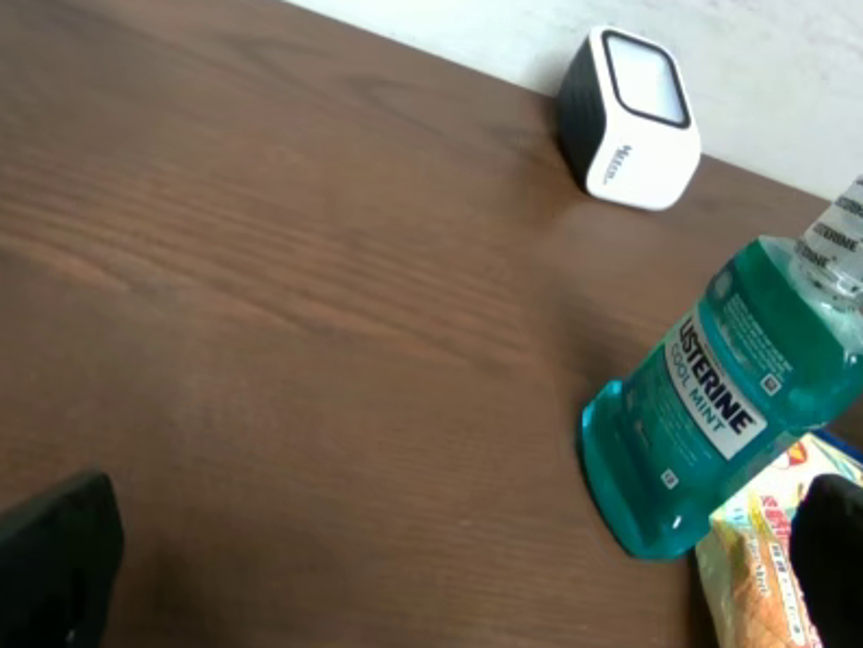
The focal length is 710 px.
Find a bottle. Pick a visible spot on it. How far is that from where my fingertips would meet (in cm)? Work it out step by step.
Where the fingertips would meet: at (446, 516), depth ≈ 9.5 cm
Bottle: at (764, 362), depth ≈ 24.4 cm
Ahead = object depth − fingertip depth = 24.4 − 9.5 = 14.9 cm
Right of the fingertips ≈ 10.9 cm
Down from the fingertips ≈ 0.0 cm
Total distance = √(ahead² + right² + down²) = √(14.9² + 10.9² + 0.0²) = 18.5 cm
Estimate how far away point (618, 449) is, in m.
0.307
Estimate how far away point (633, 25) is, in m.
0.601
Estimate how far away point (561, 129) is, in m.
0.579
